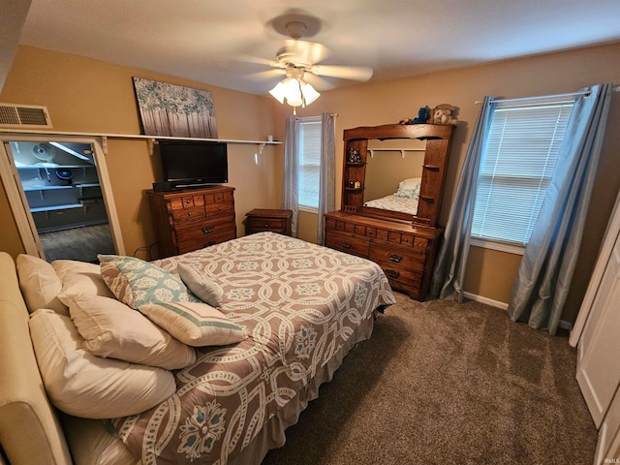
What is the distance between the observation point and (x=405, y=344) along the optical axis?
212 cm

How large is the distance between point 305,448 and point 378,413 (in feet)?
1.59

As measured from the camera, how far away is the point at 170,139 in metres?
2.97

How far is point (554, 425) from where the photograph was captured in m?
1.49

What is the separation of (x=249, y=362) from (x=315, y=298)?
57 cm

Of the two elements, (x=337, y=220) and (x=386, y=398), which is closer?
(x=386, y=398)

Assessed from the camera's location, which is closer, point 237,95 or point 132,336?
point 132,336

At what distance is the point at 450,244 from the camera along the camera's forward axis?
2.71 meters

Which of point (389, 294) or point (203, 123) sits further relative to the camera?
point (203, 123)

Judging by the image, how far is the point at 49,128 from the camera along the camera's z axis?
2.31 metres

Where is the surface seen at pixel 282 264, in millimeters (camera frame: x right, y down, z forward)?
(-223, 262, 2055)

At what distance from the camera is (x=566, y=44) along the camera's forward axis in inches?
74.0

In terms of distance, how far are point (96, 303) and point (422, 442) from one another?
1.75 meters

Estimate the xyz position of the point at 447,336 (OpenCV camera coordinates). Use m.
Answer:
(1.20, 0.91, 2.22)

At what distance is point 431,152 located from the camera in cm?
262

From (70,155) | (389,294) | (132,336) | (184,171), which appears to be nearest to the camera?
(132,336)

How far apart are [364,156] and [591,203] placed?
205 cm

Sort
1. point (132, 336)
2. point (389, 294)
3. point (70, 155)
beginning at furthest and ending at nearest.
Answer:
point (70, 155), point (389, 294), point (132, 336)

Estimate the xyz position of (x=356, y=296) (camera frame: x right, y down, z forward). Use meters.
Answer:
(0.32, 0.45, 1.77)

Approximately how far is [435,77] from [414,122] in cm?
48

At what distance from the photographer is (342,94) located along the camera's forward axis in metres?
3.28

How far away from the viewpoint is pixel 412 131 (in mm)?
2641

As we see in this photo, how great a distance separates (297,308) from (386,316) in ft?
4.35
